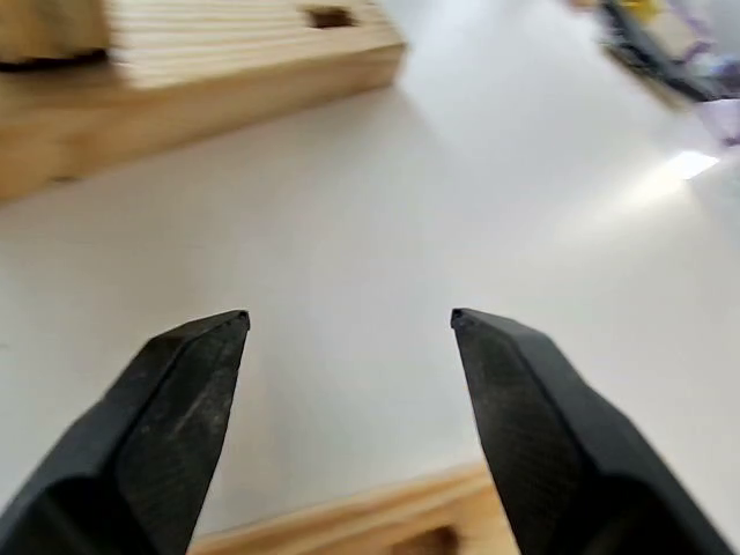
<question>Which is closer to the camera if you compare the spot at <291, 430> and the spot at <478, 343>? Reply in plain English.</question>
<answer>The spot at <478, 343> is nearer the lens.</answer>
<question>the depth at the spot at <244, 78>? Reply in plain English.</question>
<answer>Around 135mm.</answer>
<question>Please tell me whether the spot at <254, 537> or the spot at <398, 491> is farther from the camera. Reply in plain English.</question>
<answer>It would be the spot at <398, 491>.</answer>
<question>So how far away from us is the spot at <290, 488> in this picture? Reply in plain English.</question>
<answer>I'd estimate 103mm.</answer>
<question>From the camera, how far is the spot at <282, 503>? Reply in plain English.</question>
<answer>I'd say 100mm.</answer>
